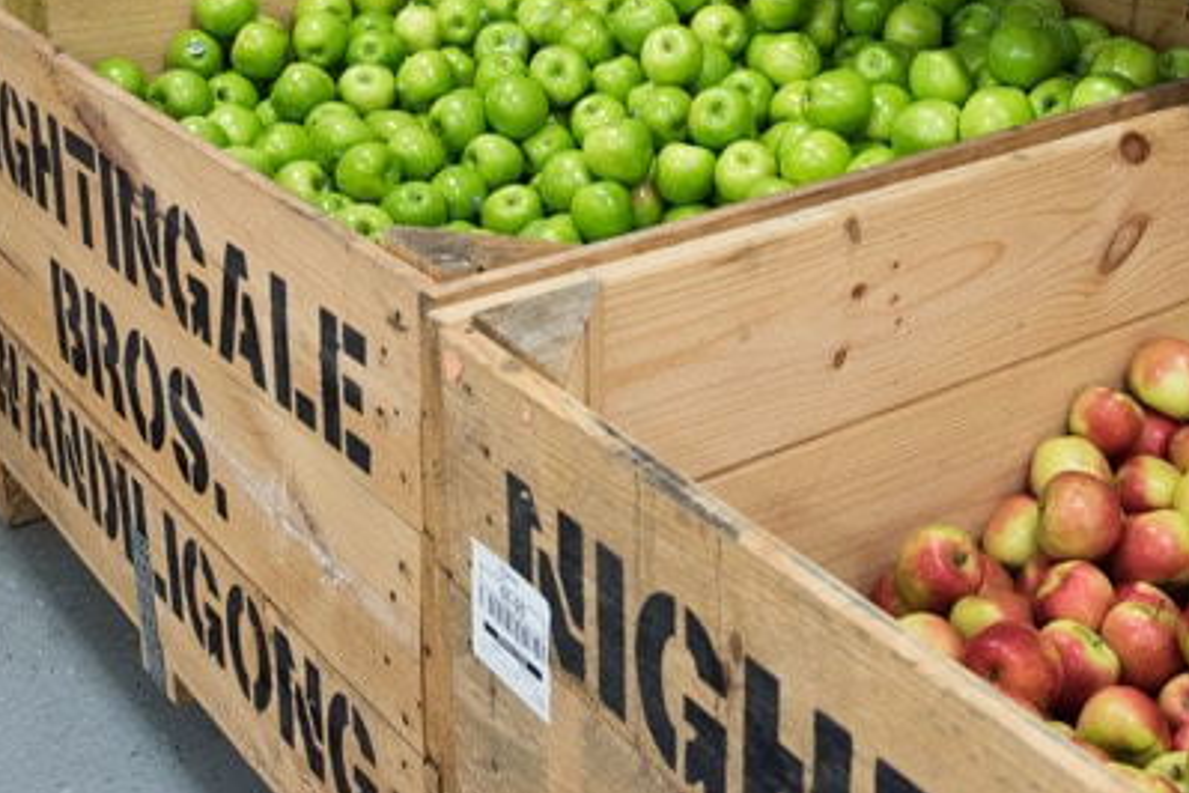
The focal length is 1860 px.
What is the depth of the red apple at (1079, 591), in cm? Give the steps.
Edges: (1035, 595), (1114, 595)
Actual size ≈ 7.3 cm
Size in pixels = 1114 − 1035 = 79 px
Depth = focal length × actual size ÷ size in pixels = 1860 × 7.3 ÷ 79 = 171.9 cm
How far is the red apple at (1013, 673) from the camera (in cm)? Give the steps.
Edges: (966, 641), (1059, 698)
Actual size ≈ 8.9 cm
Size in pixels = √((1059 − 966)² + (698 − 641)²) = 109 px
Depth = focal length × actual size ÷ size in pixels = 1860 × 8.9 ÷ 109 = 151.9 cm
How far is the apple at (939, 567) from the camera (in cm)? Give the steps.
Edges: (893, 566), (984, 566)
Actual size ≈ 8.6 cm
Size in pixels = 984 − 893 = 91 px
Depth = focal length × actual size ÷ size in pixels = 1860 × 8.6 ÷ 91 = 175.8 cm
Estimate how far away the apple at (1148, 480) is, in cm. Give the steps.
Edges: (1114, 476), (1182, 476)
Actual size ≈ 6.8 cm
Size in pixels = 1182 − 1114 = 68 px
Depth = focal length × actual size ÷ size in pixels = 1860 × 6.8 ÷ 68 = 186.0 cm
